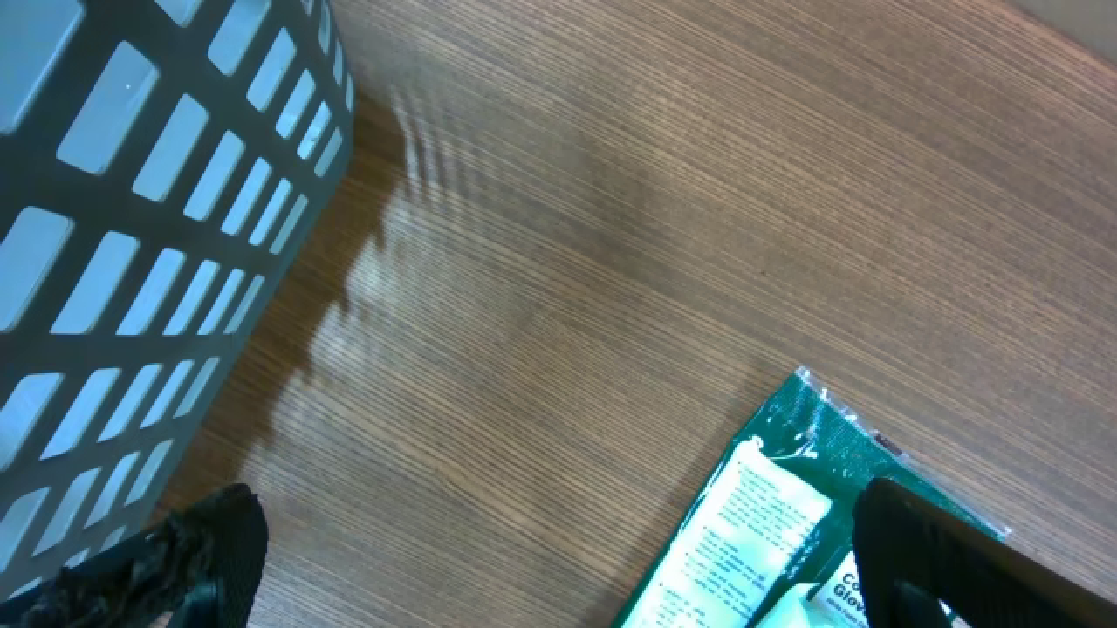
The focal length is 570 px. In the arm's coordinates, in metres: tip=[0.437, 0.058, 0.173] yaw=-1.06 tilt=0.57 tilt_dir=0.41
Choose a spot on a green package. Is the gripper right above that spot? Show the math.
Green package: pixel (754, 567)
Where the gripper would land: (533, 427)
Offset right in the image ≈ 0.107 m
Offset up in the image ≈ -0.065 m
Image right, in the arm's axes = (cos(yaw), sin(yaw)) = (cos(-1.06), sin(-1.06)) = (0.489, -0.872)
Image up, in the arm's axes = (-sin(yaw), cos(yaw)) = (0.872, 0.489)
Move = offset right × image right + offset up × image up = 0.107 × (0.489, -0.872) + (-0.065) × (0.872, 0.489) = (-0.004, -0.125) m
New position = tip + move = (0.437, 0.058) + (-0.004, -0.125) = (0.433, -0.067) m
Length of the move = √((-0.004)² + (-0.125)²) = 0.125 m
Lined up (within 0.02 m)? 0.125 ≥ 0.02, so no
